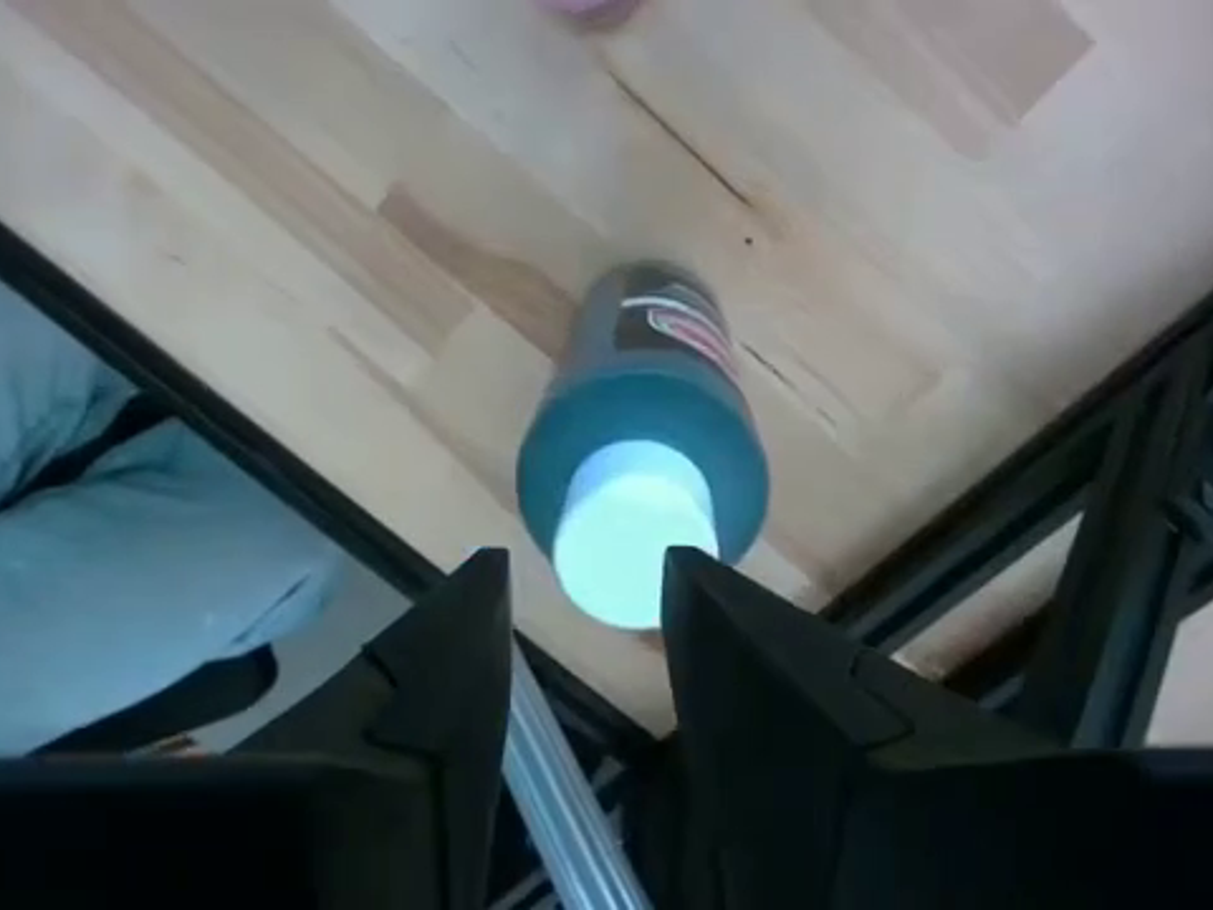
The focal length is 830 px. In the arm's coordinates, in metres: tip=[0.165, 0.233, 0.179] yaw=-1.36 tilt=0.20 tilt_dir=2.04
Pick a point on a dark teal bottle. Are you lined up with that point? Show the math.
Dark teal bottle: at (645, 436)
Where the gripper would land: (622, 502)
Offset right in the image ≈ 0.003 m
Offset up in the image ≈ 0.003 m
Image right, in the arm's axes = (cos(yaw), sin(yaw)) = (cos(-1.36), sin(-1.36)) = (0.209, -0.978)
Image up, in the arm's axes = (-sin(yaw), cos(yaw)) = (0.978, 0.209)
Move = offset right × image right + offset up × image up = 0.003 × (0.209, -0.978) + 0.003 × (0.978, 0.209) = (0.004, -0.002) m
New position = tip + move = (0.165, 0.233) + (0.004, -0.002) = (0.169, 0.231) m
Distance to move = √(0.004² + (-0.002)²) = 0.004 m
Lined up (within 0.02 m)? 0.004 < 0.02, so yes
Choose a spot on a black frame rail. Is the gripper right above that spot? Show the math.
Black frame rail: at (1037, 481)
Where the gripper would land: (622, 502)
Offset right in the image ≈ 0.124 m
Offset up in the image ≈ -0.054 m, ignoring height (the point only appears above the landing spot because of the viewpoint)
Image right, in the arm's axes = (cos(yaw), sin(yaw)) = (cos(-1.36), sin(-1.36)) = (0.209, -0.978)
Image up, in the arm's axes = (-sin(yaw), cos(yaw)) = (0.978, 0.209)
Move = offset right × image right + offset up × image up = 0.124 × (0.209, -0.978) + (-0.054) × (0.978, 0.209) = (-0.027, -0.133) m
New position = tip + move = (0.165, 0.233) + (-0.027, -0.133) = (0.138, 0.100) m
Distance to move = √((-0.027)² + (-0.133)²) = 0.136 m
Lined up (within 0.02 m)? 0.136 ≥ 0.02, so no
